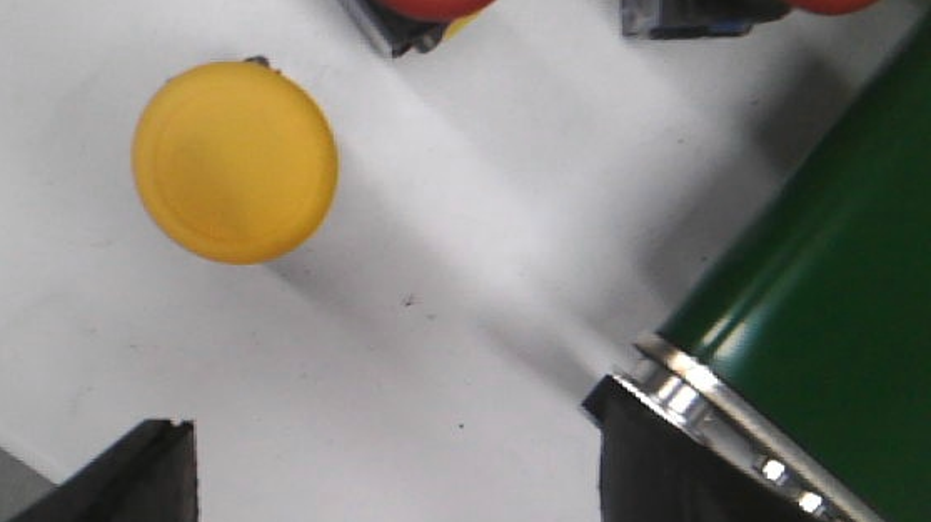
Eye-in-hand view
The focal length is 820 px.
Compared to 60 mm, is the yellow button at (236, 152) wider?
no
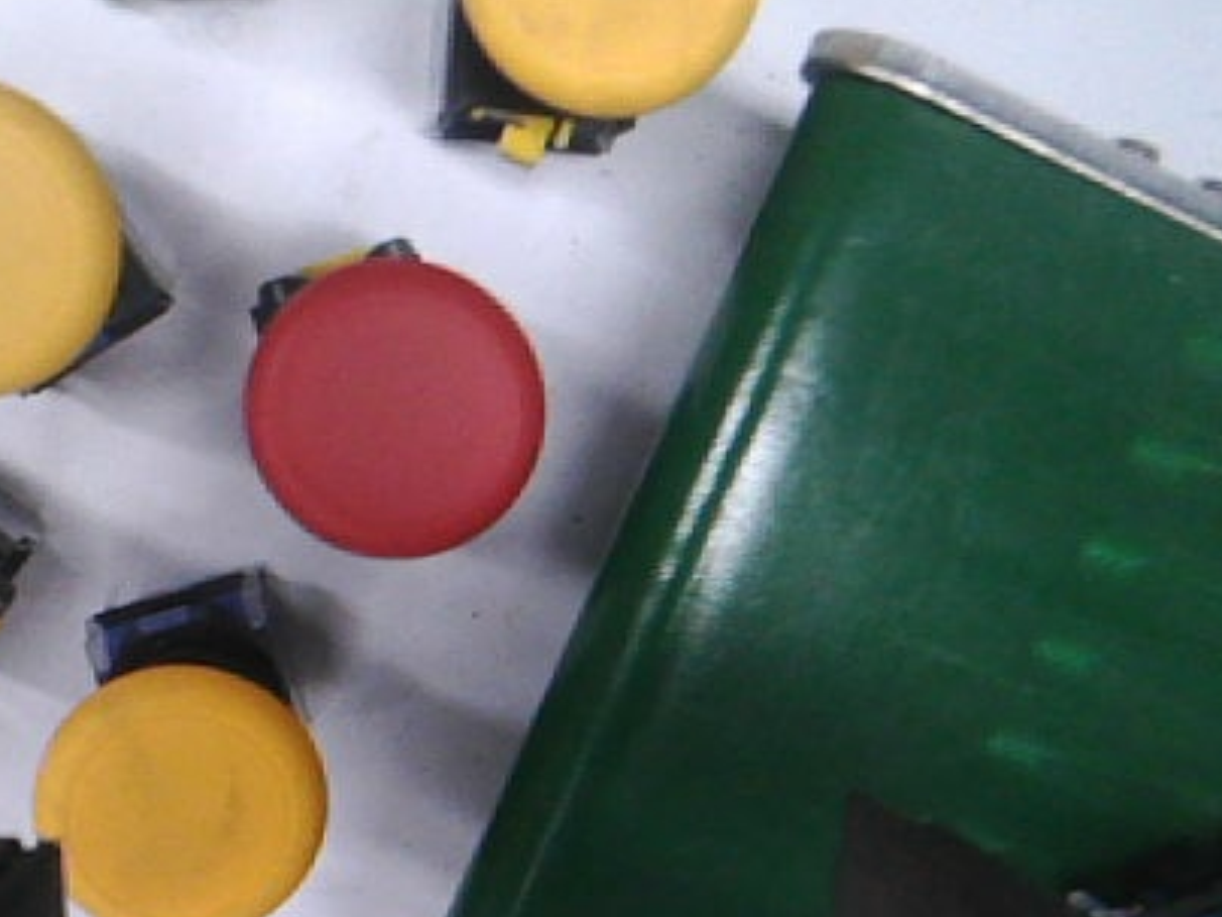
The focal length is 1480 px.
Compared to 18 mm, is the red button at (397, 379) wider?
yes
